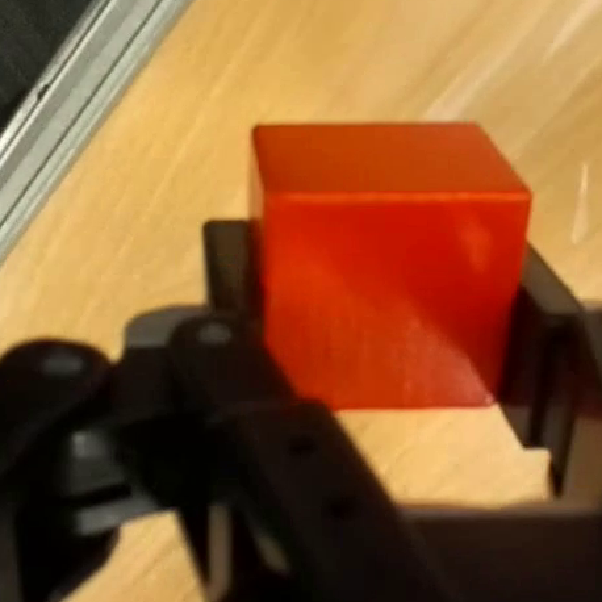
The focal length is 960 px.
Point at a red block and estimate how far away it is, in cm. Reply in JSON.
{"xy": [389, 295], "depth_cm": 14.1}
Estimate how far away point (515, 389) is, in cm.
15.0
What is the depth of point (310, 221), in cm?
13.6
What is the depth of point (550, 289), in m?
0.14
